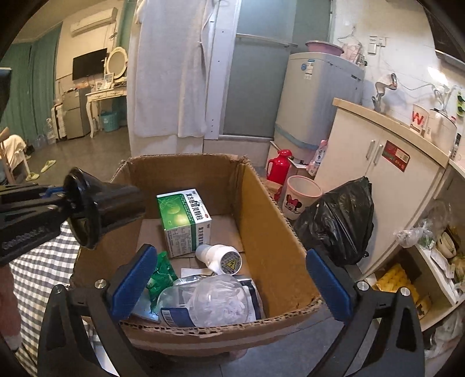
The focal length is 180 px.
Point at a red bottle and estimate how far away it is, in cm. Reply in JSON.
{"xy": [276, 174], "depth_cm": 116.5}
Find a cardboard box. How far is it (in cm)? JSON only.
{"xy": [186, 220], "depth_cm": 27.1}
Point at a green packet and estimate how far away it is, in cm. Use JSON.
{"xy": [163, 276], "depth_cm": 21.9}
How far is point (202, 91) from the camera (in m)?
1.14
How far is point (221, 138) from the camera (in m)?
1.45
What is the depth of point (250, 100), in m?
1.30
